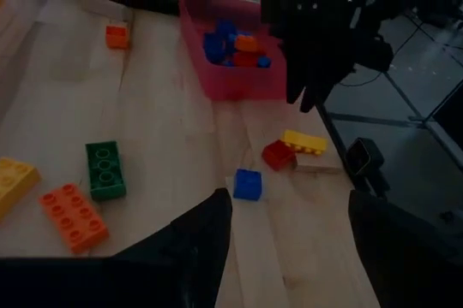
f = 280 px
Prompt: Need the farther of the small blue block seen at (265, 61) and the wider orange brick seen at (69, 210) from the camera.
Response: the small blue block

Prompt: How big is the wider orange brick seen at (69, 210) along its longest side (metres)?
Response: 0.066 metres

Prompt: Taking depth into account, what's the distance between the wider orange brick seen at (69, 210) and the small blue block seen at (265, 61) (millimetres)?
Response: 387 millimetres

